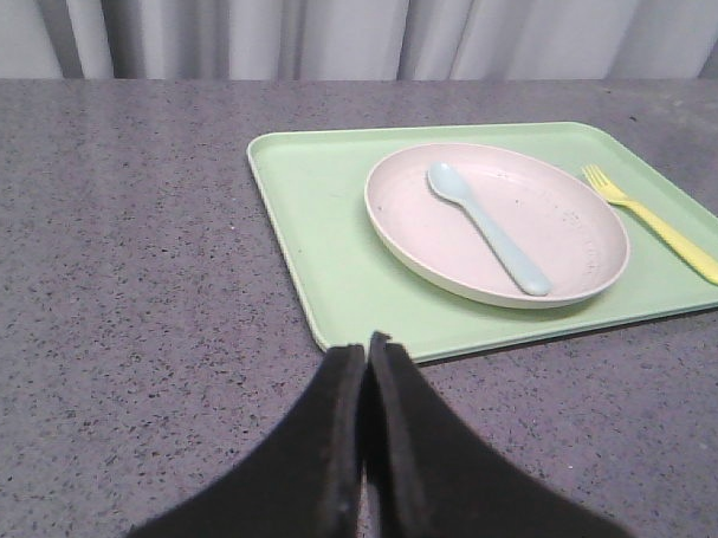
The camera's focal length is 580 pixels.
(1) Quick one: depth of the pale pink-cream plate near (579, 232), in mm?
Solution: Around 457 mm.
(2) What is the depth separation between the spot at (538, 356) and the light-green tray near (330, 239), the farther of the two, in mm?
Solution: Around 57 mm.
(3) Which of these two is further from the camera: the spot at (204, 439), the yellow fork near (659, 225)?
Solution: The yellow fork near (659, 225).
